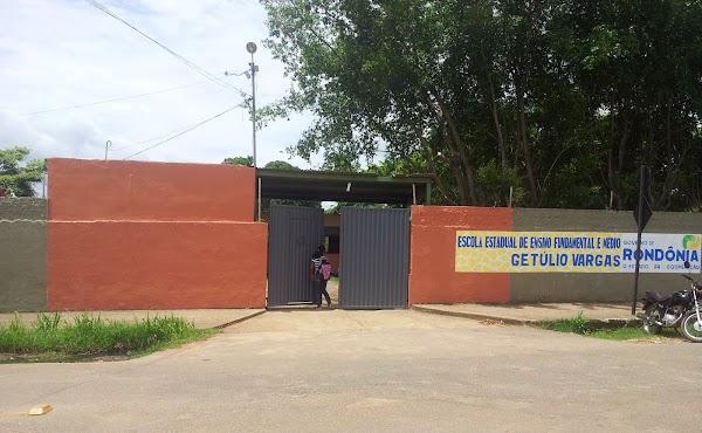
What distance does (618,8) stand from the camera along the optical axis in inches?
586

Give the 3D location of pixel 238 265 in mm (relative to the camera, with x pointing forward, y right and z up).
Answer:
(13453, -2518, -1083)

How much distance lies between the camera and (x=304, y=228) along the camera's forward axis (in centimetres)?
1424

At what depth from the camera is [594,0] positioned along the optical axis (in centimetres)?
1530

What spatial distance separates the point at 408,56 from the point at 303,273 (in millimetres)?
6080

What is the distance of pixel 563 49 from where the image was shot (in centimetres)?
1480

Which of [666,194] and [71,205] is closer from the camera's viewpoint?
[71,205]

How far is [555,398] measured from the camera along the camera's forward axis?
6.18 meters

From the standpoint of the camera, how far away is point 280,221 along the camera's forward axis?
1384 cm

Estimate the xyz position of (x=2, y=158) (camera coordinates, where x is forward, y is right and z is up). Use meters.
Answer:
(42.88, -24.74, 4.12)

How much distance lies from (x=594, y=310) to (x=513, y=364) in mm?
6331

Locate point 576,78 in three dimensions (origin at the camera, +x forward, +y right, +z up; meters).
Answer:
(16.75, 6.25, 3.82)

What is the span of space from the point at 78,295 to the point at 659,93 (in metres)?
15.6

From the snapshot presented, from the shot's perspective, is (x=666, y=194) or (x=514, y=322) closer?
(x=514, y=322)

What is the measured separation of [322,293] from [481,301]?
3.77 meters

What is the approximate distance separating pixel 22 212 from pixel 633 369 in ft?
39.1

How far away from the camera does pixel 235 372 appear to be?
7480 mm

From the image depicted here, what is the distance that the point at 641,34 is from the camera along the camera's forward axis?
15.1 meters

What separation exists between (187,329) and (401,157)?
11621 mm

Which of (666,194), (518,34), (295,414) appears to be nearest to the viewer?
(295,414)

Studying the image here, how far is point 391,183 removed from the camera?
15312mm

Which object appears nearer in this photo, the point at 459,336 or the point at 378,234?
the point at 459,336

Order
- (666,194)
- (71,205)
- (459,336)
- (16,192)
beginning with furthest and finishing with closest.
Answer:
(16,192)
(666,194)
(71,205)
(459,336)
